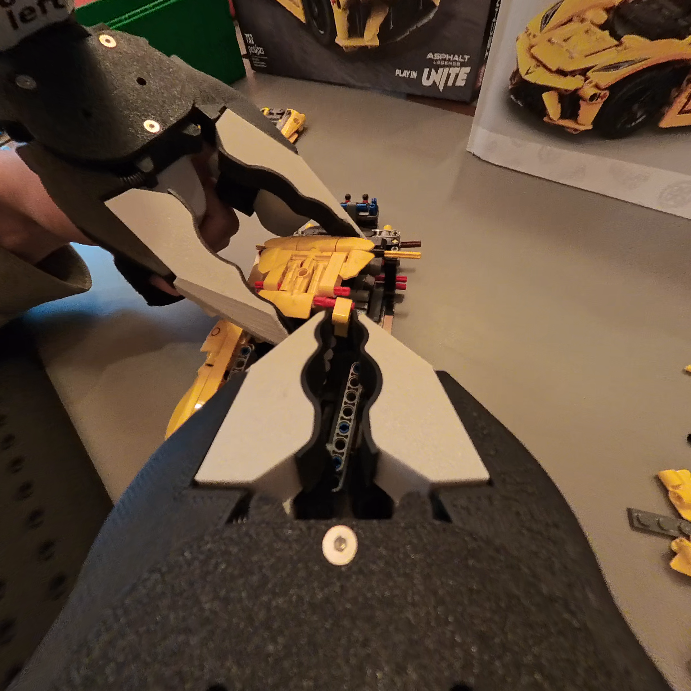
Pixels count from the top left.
Q1. I'd like to know the distance between the spot at pixel [176, 238] and the spot at pixel [435, 305]. [inches]
A1. 6.7 in

Q2. Quick one: the spot at pixel [51, 235] or the spot at pixel [174, 269], which is farther out from the camera?
A2. the spot at pixel [51, 235]

Q3. Checking: how far is the spot at pixel [111, 603] from my camera right now (inches)?
A3. 1.8 in

Q4. Quick one: depth of the spot at pixel [523, 428] (inches)?
A4. 6.6 in

Q5. Tell me the distance from the camera to the spot at pixel [363, 285]. [inches]
A5. 7.4 in

